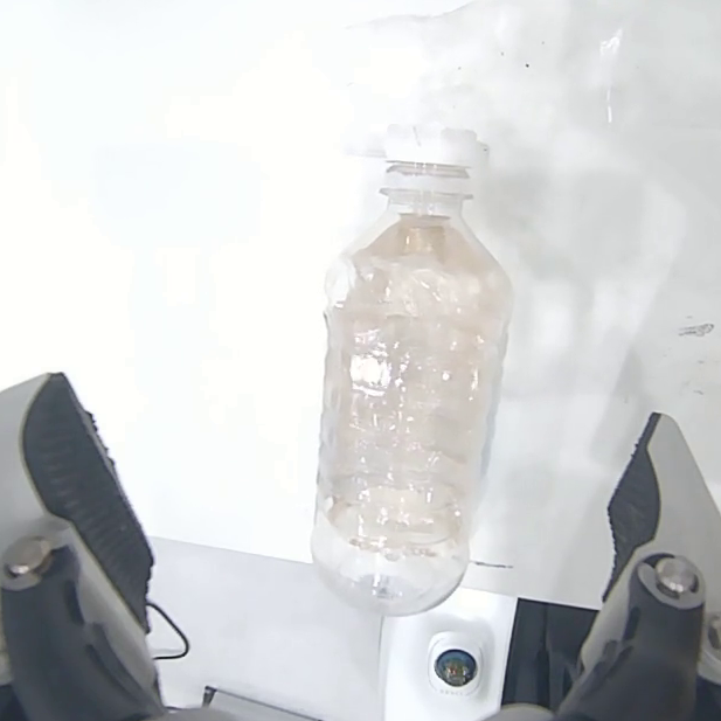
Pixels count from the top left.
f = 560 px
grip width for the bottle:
62mm
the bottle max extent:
179mm
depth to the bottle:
180mm
